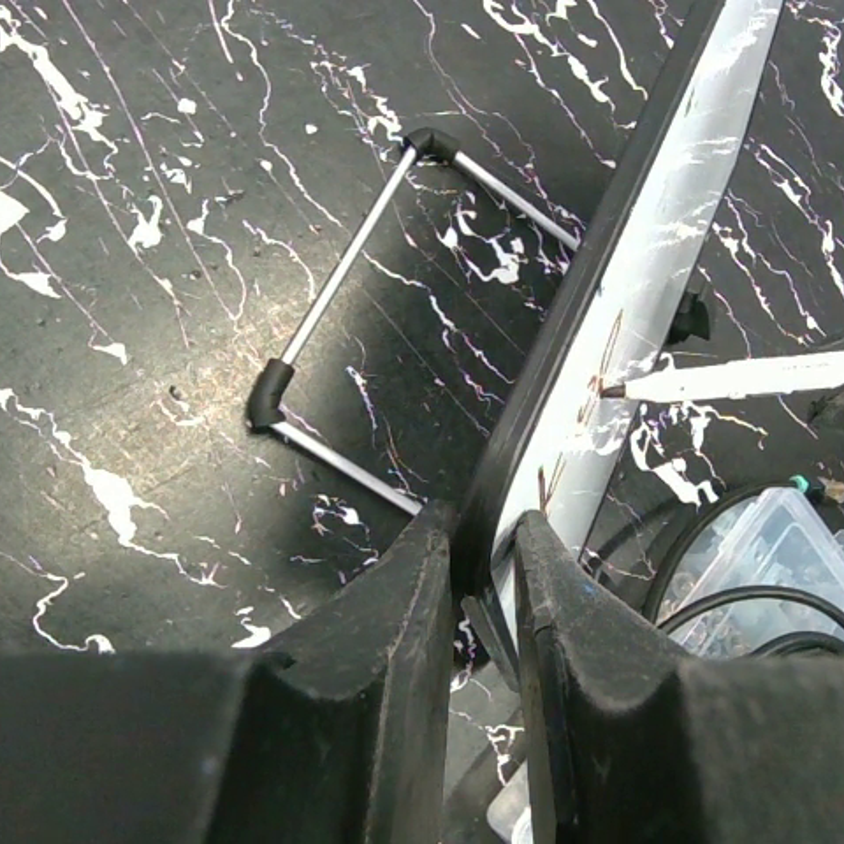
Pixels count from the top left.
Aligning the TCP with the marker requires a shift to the right.
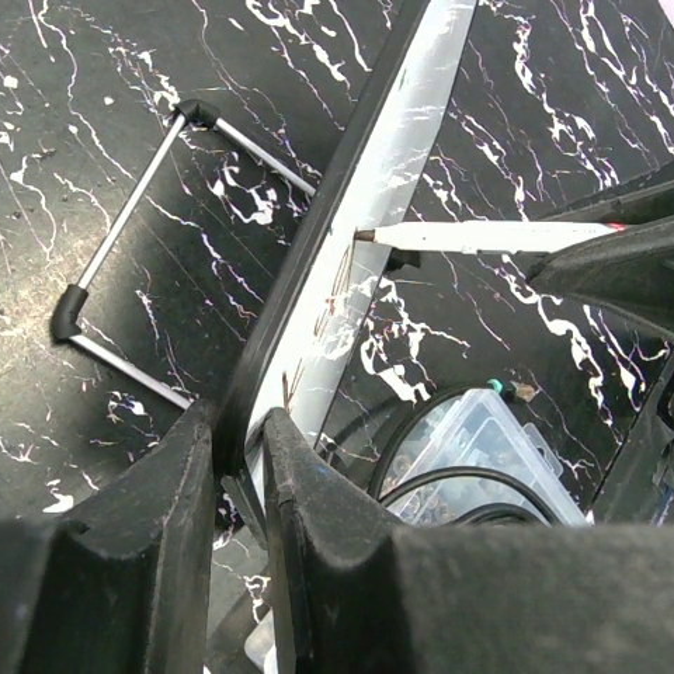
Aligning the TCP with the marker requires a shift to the right.
